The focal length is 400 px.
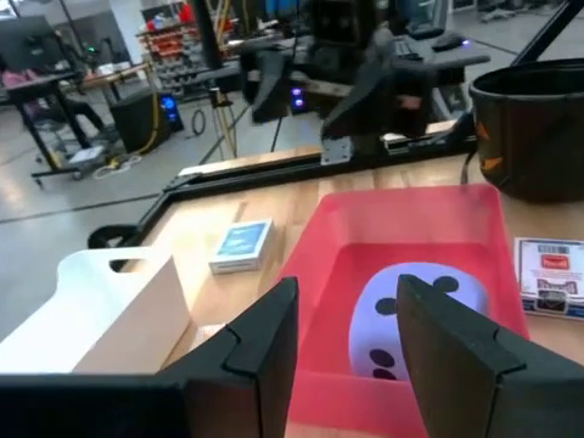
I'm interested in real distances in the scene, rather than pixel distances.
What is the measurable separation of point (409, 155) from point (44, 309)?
53.8 centimetres

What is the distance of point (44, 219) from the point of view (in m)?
3.249

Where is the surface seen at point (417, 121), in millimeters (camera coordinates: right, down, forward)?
(108, -84, 334)

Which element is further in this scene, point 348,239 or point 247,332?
point 348,239

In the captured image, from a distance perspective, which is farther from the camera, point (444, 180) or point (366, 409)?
point (444, 180)

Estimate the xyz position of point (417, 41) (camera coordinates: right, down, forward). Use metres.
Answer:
(0.403, -0.565, 1.237)

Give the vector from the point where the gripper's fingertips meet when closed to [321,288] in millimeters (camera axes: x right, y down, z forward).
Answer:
(16, 54, 307)

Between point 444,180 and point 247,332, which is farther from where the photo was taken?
point 444,180

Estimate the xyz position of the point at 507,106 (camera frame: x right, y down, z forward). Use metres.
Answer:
(0.231, -0.120, 0.408)

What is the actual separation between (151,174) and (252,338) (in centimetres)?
373.3

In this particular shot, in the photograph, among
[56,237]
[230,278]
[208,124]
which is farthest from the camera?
[208,124]

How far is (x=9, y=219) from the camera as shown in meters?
3.422

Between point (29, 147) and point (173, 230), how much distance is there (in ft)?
19.040

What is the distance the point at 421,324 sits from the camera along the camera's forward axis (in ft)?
0.276

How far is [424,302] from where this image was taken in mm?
85

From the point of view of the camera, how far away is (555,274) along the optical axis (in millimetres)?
329

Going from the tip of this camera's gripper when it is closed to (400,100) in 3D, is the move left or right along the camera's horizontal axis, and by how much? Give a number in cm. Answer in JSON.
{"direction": "right", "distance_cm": 7.6}

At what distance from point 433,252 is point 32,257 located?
2.938m

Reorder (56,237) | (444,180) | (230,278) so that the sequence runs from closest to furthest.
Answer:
(230,278) < (444,180) < (56,237)

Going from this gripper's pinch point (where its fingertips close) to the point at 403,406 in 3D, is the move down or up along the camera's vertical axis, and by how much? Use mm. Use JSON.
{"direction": "down", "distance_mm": 94}

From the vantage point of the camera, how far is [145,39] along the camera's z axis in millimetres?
5140

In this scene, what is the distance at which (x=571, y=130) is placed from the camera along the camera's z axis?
0.391m

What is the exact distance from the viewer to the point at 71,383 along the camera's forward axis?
36 millimetres

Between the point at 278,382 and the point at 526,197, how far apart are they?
0.481m

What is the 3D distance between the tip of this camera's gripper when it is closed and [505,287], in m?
0.249

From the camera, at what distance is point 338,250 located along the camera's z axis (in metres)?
0.470

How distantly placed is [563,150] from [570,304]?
18.9 cm
